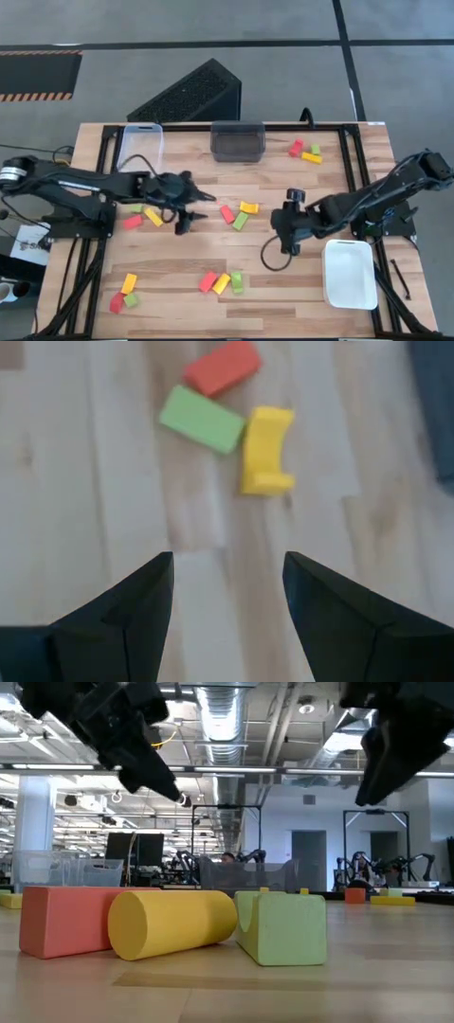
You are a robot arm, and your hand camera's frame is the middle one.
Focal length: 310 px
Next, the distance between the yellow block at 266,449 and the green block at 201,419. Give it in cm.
5 cm
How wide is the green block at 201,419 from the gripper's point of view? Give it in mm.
34 mm
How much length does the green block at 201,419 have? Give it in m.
0.06 m
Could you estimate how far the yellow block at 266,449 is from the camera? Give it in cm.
24 cm
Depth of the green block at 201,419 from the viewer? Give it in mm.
231 mm
